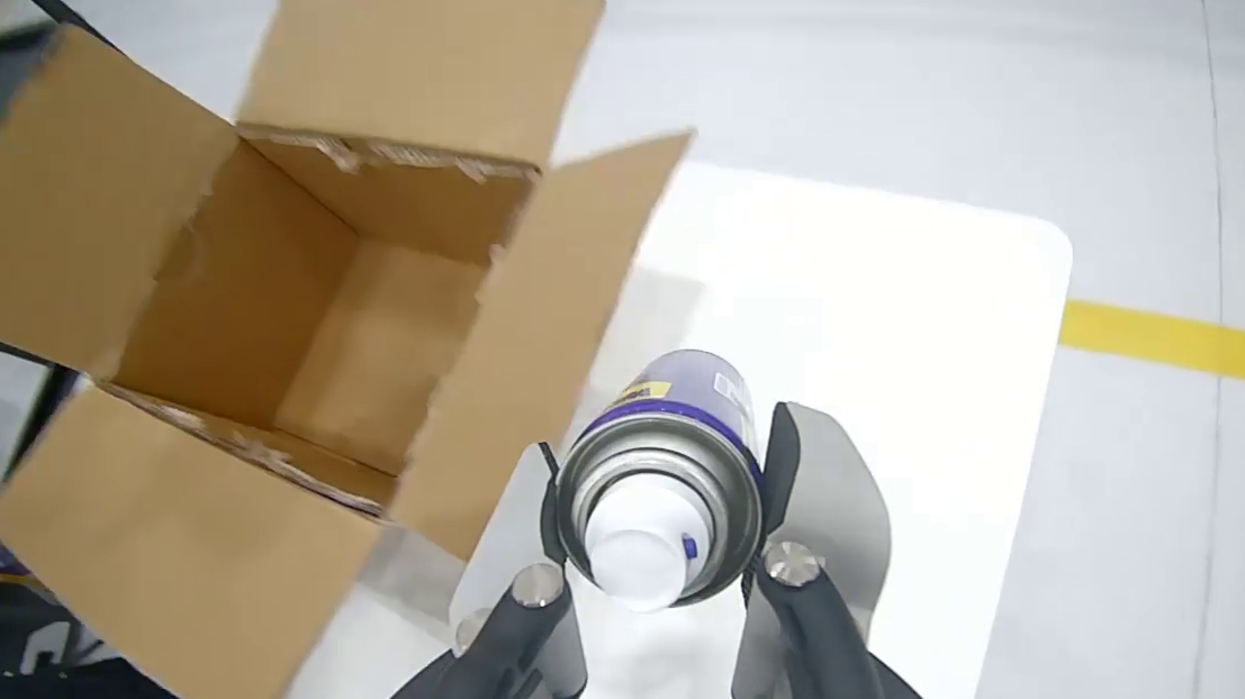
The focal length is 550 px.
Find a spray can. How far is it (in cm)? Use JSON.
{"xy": [659, 487], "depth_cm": 9.8}
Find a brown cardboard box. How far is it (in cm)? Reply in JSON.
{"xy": [324, 314], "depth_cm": 55.0}
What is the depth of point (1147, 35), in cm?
121.4
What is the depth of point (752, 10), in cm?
142.9
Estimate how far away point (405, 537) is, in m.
0.47
